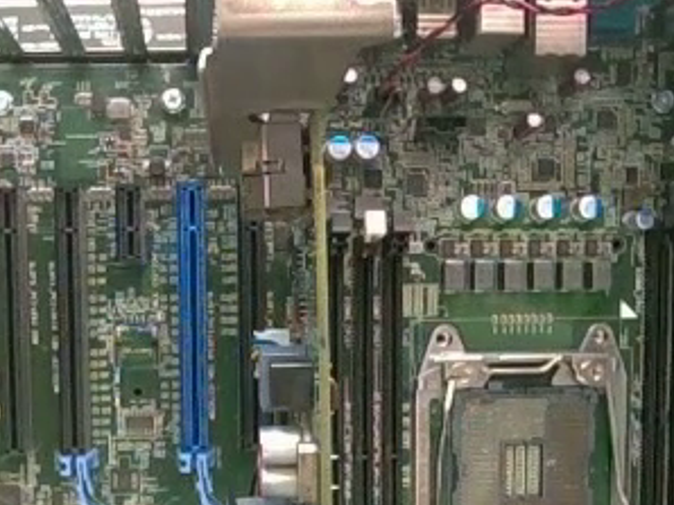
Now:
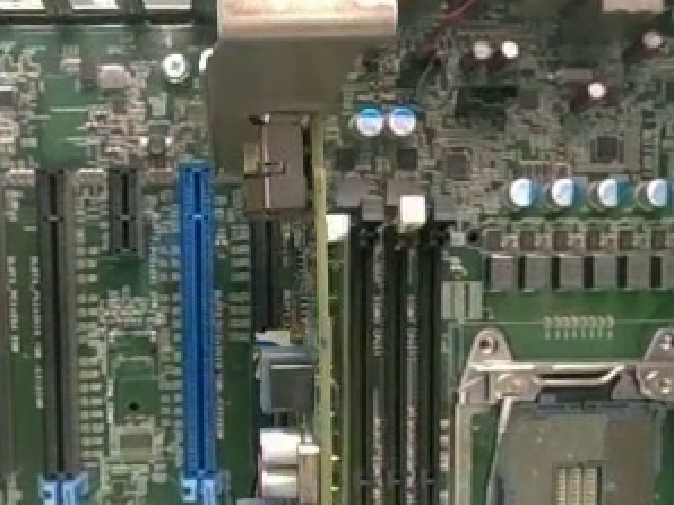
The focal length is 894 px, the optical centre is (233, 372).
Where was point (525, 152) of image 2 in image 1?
[475, 172]
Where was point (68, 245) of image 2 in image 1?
[81, 252]
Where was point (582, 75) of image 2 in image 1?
[523, 106]
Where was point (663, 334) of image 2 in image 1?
[596, 329]
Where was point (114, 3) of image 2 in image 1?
[120, 45]
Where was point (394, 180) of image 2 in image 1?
[362, 196]
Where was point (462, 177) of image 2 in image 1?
[420, 194]
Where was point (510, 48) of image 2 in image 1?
[459, 84]
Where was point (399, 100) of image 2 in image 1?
[365, 128]
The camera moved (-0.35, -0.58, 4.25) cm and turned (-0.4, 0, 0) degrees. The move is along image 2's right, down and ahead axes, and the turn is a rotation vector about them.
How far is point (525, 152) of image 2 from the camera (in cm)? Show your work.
In image 1: (475, 172)
Lens distortion: small
With the camera's turn undone = (475, 172) rotated by (0.4, 0, 0) degrees = (475, 165)
Disparity in x = 475 - 525 = -50 px
Pixels from centre = 475 - 233 = 242 px
Depth = (focal length * move right - pixels from centre * move ahead) / disparity = (894 * (-0.35) - 242 * 4.25) / (-50) = (-312.9 - 1028.5) / (-50) = -1341.4 / (-50) = 26.8 cm
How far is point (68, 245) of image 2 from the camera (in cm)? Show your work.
In image 1: (81, 252)
Lens distortion: small
With the camera's turn undone = (81, 252) rotated by (0.4, 0, 0) degrees = (81, 246)
Disparity in x = 81 - 68 = 13 px
Pixels from centre = 81 - 233 = -152 px
Depth = (focal length * move right - pixels from centre * move ahead) / disparity = (894 * (-0.35) - (-152) * 4.25) / 13 = (-312.9 - (-646)) / 13 = 333.1 / 13 = 25.6 cm
